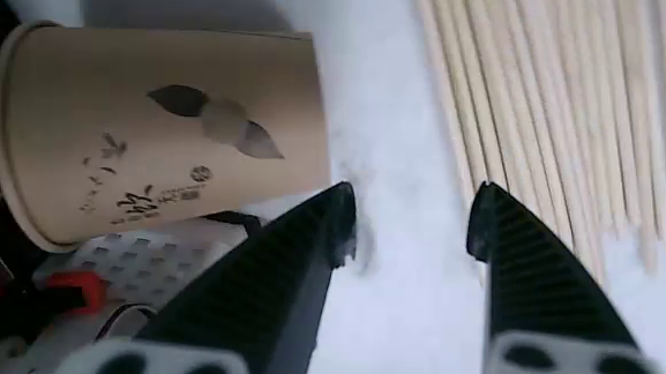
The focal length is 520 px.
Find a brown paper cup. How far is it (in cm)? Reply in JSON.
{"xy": [133, 127], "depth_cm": 14.1}
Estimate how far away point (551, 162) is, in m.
0.213
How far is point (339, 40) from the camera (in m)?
0.197
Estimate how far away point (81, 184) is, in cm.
13.9
